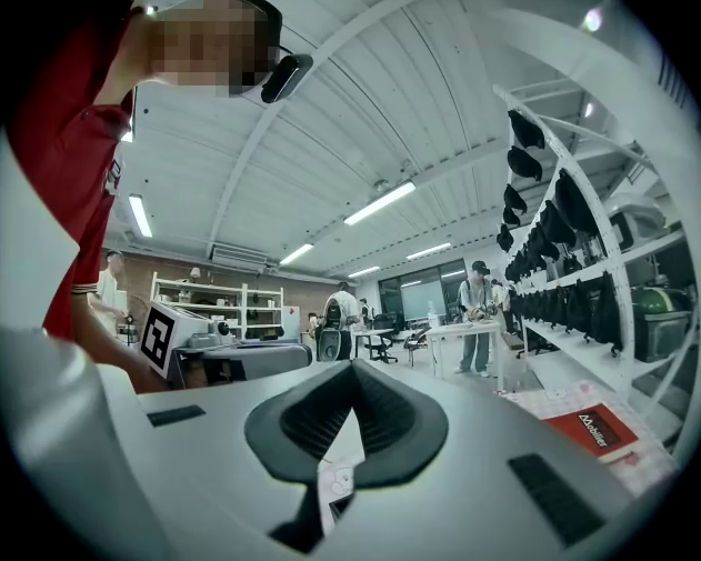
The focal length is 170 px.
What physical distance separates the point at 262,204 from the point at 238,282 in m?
2.589

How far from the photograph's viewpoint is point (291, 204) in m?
2.657

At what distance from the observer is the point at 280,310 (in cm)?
441.8

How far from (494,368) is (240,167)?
13.867 feet

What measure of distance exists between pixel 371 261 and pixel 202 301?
15.206ft

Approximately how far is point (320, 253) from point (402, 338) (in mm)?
3877

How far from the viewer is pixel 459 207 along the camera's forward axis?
9.752 feet

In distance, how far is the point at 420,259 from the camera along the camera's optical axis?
5161mm

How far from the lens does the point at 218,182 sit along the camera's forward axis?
1853 millimetres

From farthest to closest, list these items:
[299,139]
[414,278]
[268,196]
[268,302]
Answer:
[414,278]
[268,302]
[268,196]
[299,139]

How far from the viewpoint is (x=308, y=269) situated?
17.420ft

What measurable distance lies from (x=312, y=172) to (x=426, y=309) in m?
4.836

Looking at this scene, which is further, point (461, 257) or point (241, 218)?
point (461, 257)

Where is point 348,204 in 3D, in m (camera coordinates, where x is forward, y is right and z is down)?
(2.815, -0.042, -1.340)

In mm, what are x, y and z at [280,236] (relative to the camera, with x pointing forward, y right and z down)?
(3556, -1579, -998)

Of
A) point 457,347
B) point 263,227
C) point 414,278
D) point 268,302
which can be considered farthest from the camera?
point 414,278

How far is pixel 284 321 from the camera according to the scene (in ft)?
14.585

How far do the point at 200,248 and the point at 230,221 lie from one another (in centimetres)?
147.8

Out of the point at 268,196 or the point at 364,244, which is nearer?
the point at 268,196

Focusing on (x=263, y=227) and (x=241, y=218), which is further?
(x=263, y=227)

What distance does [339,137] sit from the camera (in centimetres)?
157.3

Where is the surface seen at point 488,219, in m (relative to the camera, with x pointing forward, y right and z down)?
(3.055, 3.149, -1.392)

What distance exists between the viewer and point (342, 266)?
529.6 centimetres
